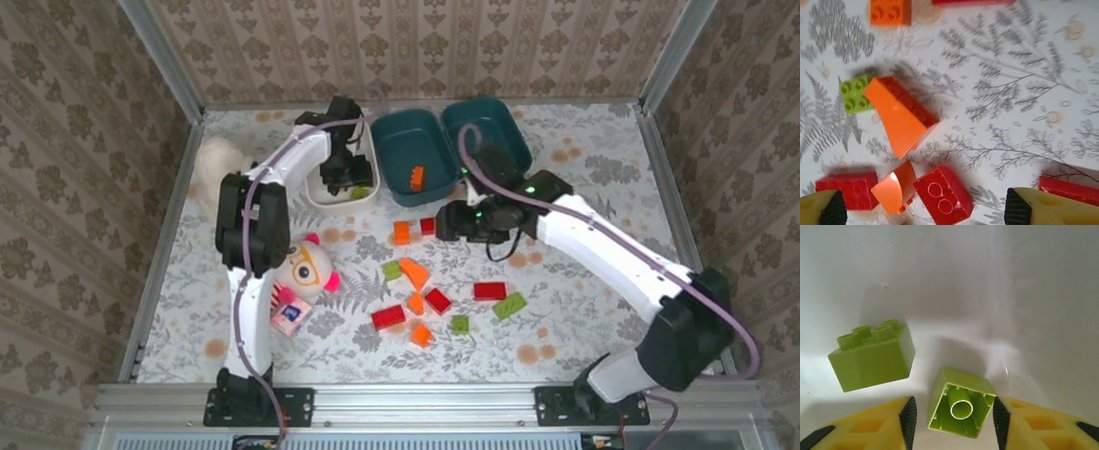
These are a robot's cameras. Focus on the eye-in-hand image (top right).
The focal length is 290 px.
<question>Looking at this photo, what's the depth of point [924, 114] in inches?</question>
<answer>10.0 inches</answer>
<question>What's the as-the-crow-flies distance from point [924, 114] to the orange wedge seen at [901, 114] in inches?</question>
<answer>0.9 inches</answer>
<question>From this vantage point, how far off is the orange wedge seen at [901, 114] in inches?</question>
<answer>9.4 inches</answer>
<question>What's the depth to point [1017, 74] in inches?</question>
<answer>9.4 inches</answer>
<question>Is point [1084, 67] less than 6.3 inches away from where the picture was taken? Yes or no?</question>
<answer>no</answer>
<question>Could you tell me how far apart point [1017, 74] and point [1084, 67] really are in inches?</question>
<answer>1.9 inches</answer>
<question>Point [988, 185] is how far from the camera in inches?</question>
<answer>10.3 inches</answer>
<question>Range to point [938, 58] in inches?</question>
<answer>10.0 inches</answer>
